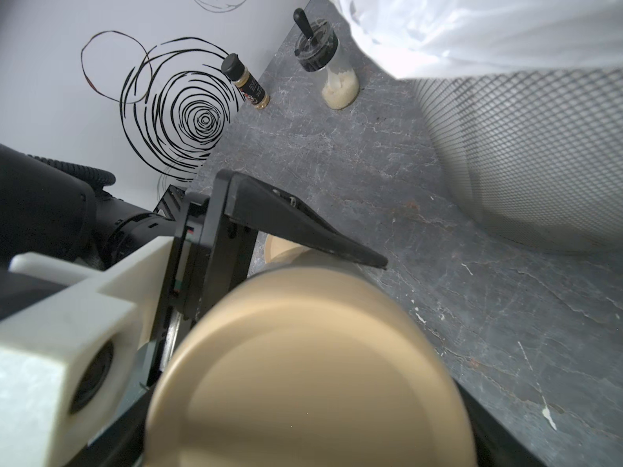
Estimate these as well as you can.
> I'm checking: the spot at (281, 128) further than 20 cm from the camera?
Yes
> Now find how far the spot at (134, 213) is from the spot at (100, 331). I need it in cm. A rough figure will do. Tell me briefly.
Best guess: 13 cm.
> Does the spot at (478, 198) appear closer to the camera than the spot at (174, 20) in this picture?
Yes
